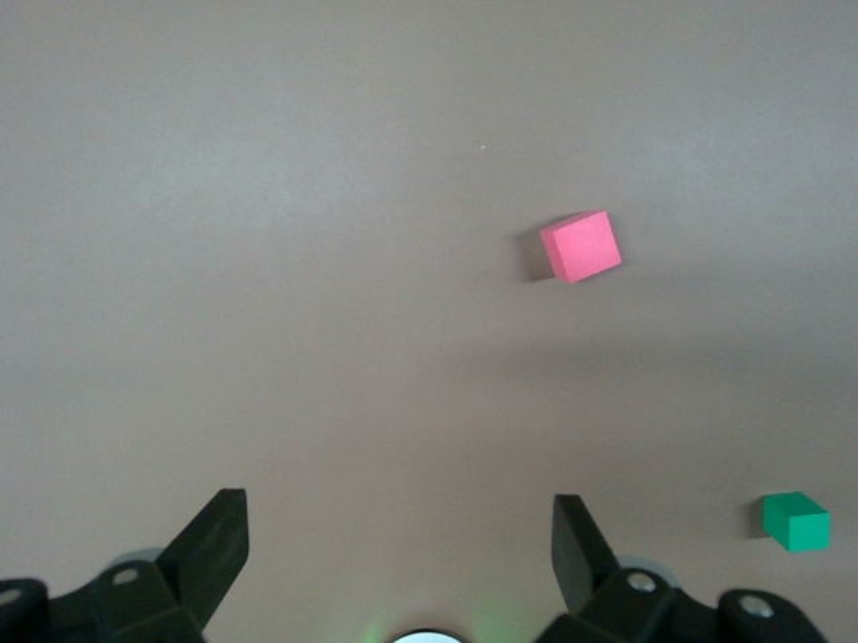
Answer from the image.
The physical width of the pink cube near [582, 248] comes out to 0.069 metres.
